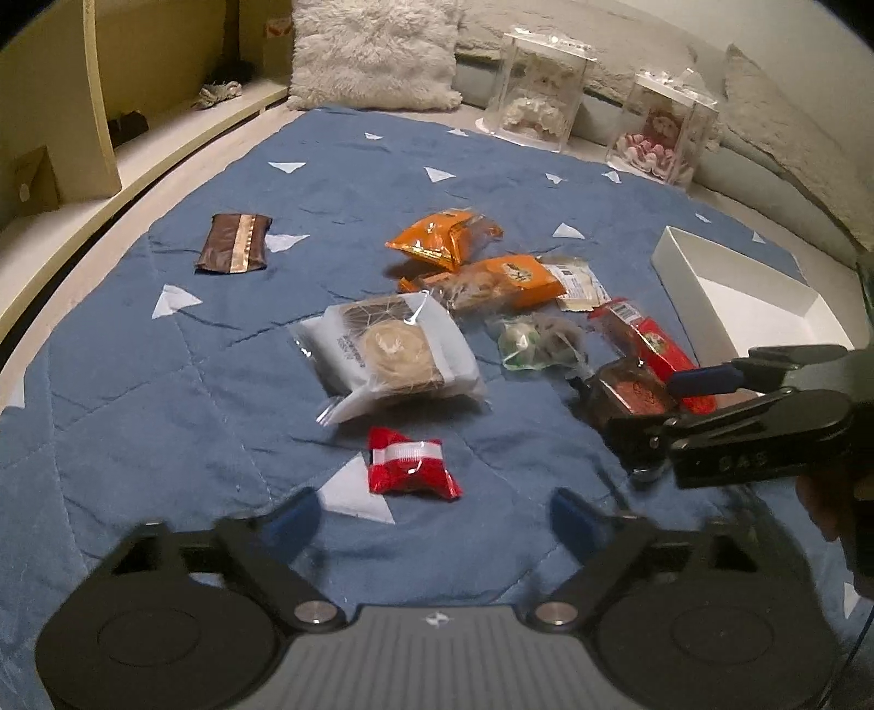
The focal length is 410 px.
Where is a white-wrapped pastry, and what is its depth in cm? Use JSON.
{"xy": [394, 349], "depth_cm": 22.1}
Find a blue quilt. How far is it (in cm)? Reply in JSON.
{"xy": [163, 394], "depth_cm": 19.7}
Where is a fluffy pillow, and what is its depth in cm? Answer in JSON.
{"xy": [377, 55], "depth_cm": 51.7}
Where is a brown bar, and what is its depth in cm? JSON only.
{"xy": [235, 250], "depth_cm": 27.4}
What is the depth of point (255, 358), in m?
0.227
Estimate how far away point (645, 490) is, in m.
0.228
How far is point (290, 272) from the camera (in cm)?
28.3
